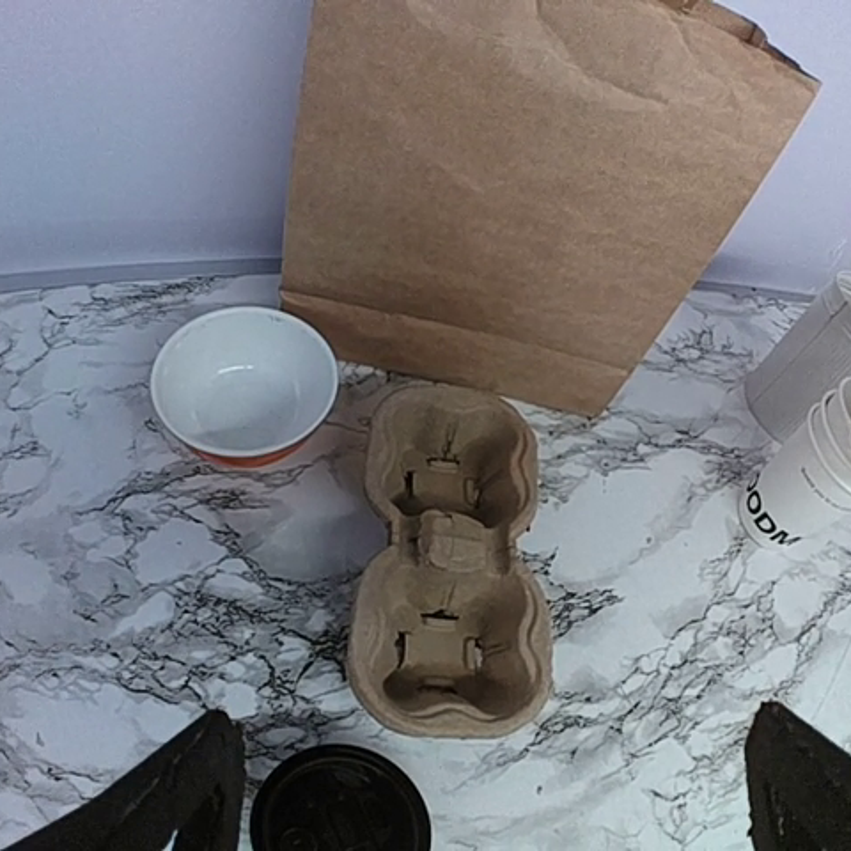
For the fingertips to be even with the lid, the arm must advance 0.09 meters.
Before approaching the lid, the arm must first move 0.08 meters left and 0.19 meters down.
